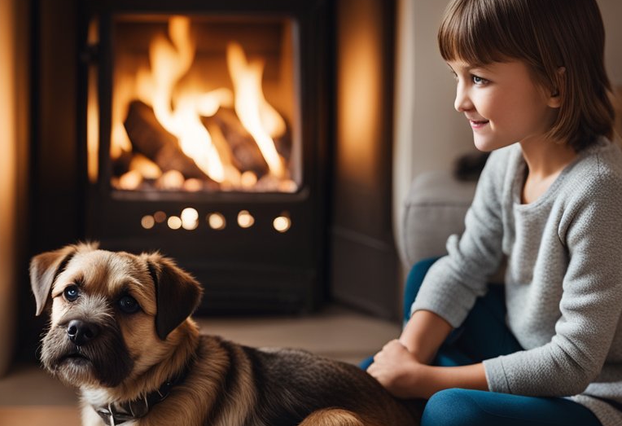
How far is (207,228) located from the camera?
10.0 feet

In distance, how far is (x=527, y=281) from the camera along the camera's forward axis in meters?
1.95

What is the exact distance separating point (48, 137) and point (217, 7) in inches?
24.3

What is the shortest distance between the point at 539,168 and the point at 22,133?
5.15ft

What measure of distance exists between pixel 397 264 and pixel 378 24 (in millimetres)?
686

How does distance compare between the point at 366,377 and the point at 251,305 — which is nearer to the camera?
the point at 366,377

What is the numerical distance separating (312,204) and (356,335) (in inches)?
16.4

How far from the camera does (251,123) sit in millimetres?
3081

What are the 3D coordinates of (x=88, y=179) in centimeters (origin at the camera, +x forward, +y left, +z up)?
(296, 65, 10)

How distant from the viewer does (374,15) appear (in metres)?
2.93

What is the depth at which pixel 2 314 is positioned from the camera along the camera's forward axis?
2670mm

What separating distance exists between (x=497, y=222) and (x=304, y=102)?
1.13m

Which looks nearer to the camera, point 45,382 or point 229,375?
point 229,375

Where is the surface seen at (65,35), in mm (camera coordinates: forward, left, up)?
(2958, 711, 515)

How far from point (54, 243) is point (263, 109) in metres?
0.74

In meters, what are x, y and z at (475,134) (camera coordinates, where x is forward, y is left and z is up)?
(1.83, -0.29, 0.14)

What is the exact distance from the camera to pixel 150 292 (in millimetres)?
1655

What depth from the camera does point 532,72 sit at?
1782 millimetres

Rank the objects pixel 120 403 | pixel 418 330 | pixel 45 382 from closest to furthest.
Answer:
pixel 120 403 < pixel 418 330 < pixel 45 382

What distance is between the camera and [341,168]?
3.20 meters

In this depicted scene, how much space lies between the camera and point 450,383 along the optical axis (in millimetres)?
1859

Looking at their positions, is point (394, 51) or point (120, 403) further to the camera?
point (394, 51)

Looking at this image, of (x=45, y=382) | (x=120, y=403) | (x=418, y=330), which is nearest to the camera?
(x=120, y=403)
